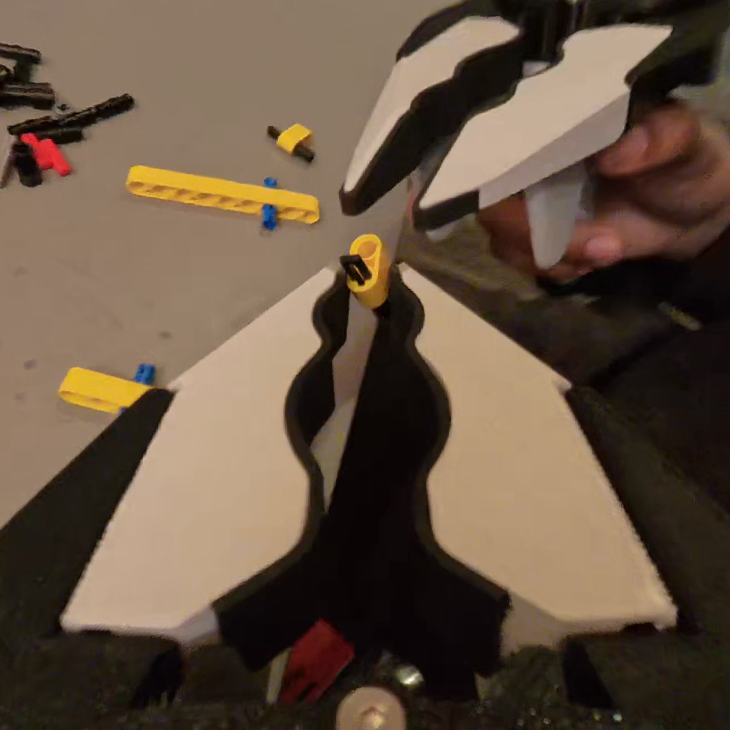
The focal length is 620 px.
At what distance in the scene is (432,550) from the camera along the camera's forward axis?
0.236 ft

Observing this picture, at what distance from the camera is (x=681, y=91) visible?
1.967 metres

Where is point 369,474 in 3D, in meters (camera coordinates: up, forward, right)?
(-0.035, 0.206, 0.002)

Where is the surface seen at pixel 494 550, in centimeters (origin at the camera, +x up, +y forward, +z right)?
(-2.1, 7.2, 1.5)

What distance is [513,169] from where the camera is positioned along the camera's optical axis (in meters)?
0.138

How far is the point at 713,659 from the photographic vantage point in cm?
6.1

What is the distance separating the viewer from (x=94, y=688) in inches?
2.37

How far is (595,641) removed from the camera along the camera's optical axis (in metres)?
0.064

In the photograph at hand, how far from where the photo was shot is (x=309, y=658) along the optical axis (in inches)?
6.70

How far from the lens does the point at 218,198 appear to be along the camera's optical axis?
0.232m

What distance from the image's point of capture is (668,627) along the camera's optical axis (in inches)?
2.55
